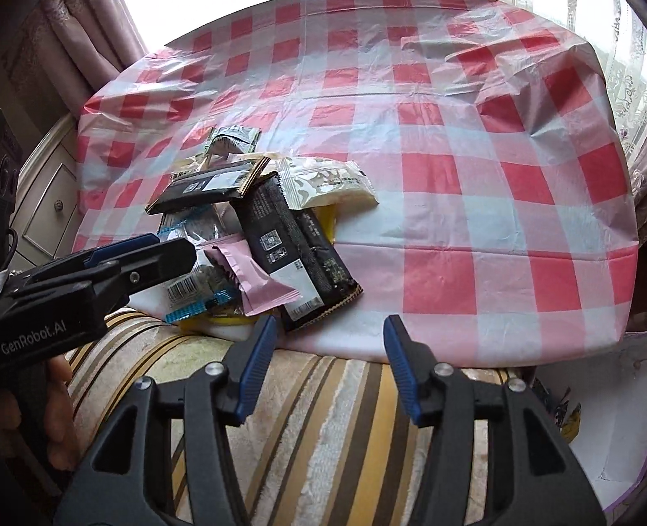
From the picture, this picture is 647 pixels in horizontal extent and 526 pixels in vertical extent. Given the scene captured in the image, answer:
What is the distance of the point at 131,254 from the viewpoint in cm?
9.4

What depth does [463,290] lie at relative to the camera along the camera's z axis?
0.170m

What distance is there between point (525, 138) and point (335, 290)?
11.44 inches

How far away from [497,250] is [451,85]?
26.6 cm

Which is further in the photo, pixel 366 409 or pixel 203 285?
pixel 203 285

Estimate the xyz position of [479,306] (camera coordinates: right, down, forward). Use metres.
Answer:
(0.113, 0.033, 0.162)

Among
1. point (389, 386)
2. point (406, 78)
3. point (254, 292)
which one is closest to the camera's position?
point (389, 386)

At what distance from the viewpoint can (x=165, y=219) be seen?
0.222 meters

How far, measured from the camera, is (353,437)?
10.1 cm

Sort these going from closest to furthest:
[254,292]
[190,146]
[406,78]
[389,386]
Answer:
[389,386] < [254,292] < [406,78] < [190,146]

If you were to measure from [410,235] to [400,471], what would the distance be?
0.168m

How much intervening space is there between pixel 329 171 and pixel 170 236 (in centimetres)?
15.4

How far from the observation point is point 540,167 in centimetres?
19.7

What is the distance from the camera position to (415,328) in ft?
0.548

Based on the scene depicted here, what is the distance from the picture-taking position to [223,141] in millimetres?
286

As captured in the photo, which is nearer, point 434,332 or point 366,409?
point 366,409

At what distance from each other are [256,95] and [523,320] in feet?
1.587

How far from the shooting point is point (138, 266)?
0.094m

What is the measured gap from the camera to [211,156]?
0.305 metres

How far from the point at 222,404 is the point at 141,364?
12.5 centimetres

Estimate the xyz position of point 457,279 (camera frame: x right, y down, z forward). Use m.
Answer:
(0.100, 0.013, 0.176)

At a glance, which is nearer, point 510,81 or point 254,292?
point 254,292

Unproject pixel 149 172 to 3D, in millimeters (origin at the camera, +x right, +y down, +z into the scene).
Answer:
(-295, -148, 343)
